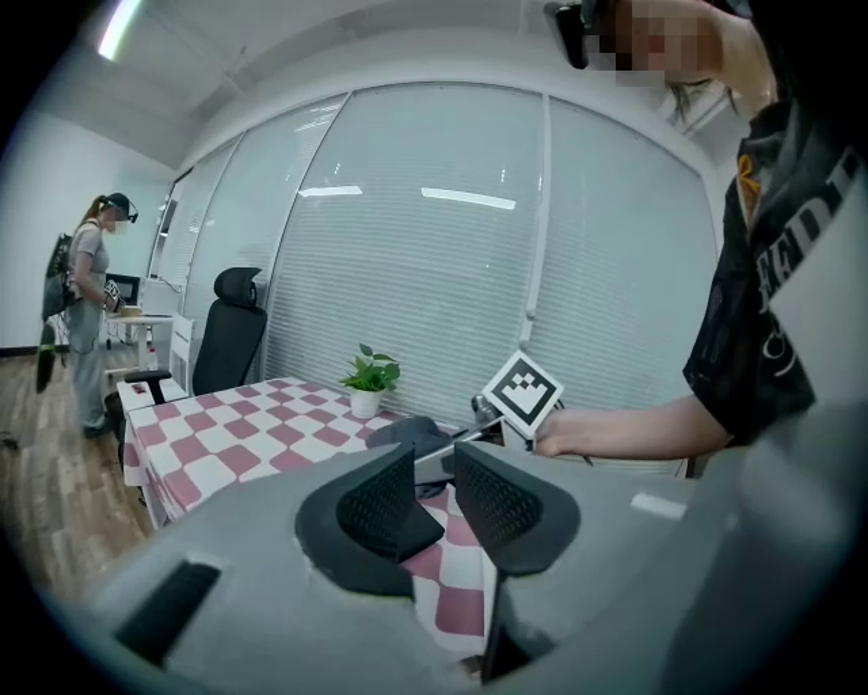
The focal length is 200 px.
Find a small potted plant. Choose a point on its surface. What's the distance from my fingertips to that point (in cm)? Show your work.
Where the fingertips would meet: pixel (448, 439), depth ≈ 11.0 cm
Small potted plant: pixel (377, 372), depth ≈ 62.5 cm
Ahead = object depth − fingertip depth = 62.5 − 11.0 = 51.5 cm
Right of the fingertips ≈ -18.6 cm
Down from the fingertips ≈ 3.2 cm
Distance = √(ahead² + right² + down²) = √(51.5² + (-18.6)² + 3.2²) = 54.8 cm
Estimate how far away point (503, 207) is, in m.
0.66
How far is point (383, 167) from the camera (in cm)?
71.5
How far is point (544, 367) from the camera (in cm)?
66.1
